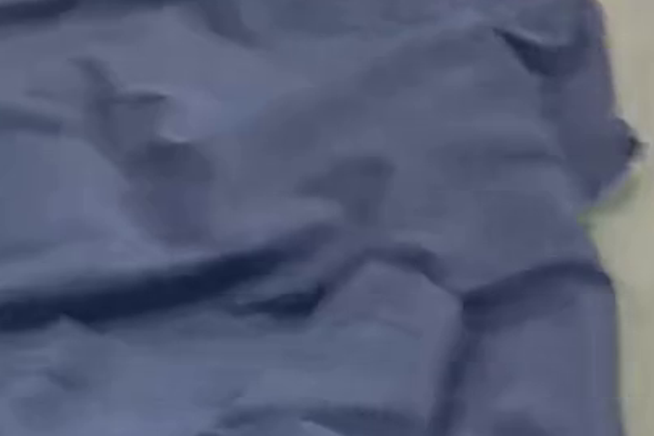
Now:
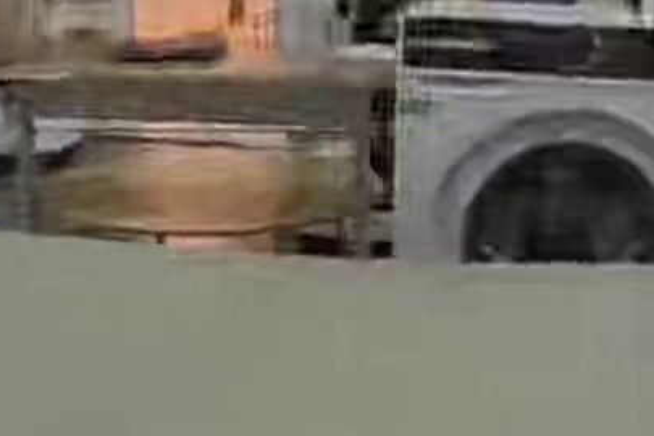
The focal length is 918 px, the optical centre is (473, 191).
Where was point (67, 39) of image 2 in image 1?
out of view
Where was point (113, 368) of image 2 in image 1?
out of view
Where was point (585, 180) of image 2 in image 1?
out of view
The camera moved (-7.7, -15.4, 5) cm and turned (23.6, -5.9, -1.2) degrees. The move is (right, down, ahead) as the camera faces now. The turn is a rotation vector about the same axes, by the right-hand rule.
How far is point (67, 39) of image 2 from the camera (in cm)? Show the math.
In image 1: out of view, so can't triangulate
Estimated depth ≈ 180.1 cm
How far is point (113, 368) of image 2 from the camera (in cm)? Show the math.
In image 1: out of view, so can't triangulate
Estimated depth ≈ 73.9 cm
